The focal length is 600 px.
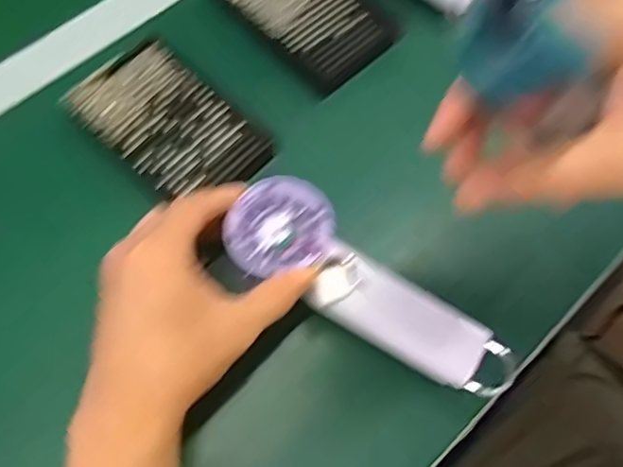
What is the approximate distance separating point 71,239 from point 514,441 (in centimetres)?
43.2

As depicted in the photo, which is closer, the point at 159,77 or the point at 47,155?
the point at 159,77

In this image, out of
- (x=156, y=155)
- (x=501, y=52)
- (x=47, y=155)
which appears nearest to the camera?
(x=501, y=52)

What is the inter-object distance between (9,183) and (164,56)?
190mm

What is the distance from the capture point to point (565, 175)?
0.246 metres

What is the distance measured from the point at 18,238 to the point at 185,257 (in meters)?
0.275

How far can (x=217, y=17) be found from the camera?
1.638 feet

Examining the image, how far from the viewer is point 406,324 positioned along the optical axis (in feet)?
1.228

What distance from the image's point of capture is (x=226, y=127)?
1.460 feet

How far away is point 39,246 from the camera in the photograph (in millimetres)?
527

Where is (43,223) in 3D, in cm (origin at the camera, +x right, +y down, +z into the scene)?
(-24.6, -0.9, 53.3)

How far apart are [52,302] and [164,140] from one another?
0.655ft

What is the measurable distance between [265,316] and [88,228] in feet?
0.980

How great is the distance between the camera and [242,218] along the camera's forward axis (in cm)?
37.7

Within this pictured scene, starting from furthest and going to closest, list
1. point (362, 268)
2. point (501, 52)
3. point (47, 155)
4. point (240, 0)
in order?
point (47, 155) → point (240, 0) → point (362, 268) → point (501, 52)

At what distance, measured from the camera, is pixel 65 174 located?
552mm

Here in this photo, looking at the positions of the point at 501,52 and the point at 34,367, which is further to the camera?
the point at 34,367

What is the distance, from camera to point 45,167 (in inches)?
21.25

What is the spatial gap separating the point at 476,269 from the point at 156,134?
295mm

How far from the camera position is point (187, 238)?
1.061 feet

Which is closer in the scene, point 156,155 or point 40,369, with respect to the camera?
point 156,155

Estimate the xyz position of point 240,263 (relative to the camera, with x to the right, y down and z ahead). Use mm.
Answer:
(-43, 18, 364)

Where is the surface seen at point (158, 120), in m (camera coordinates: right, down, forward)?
(-0.115, -0.085, 0.442)
